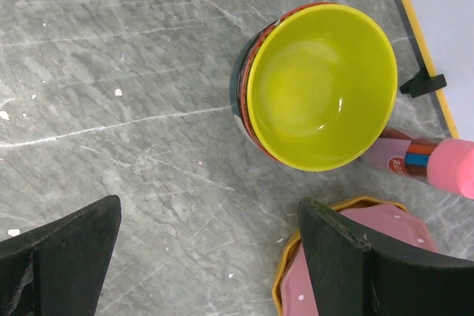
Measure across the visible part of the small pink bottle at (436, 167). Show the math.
True size ≈ 3.7 cm
Endpoints: (431, 184), (446, 140)
Size in pixels = √((446 − 431)² + (184 − 140)²) = 46 px
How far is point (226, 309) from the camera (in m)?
0.350
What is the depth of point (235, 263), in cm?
33.8
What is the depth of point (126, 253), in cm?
30.8
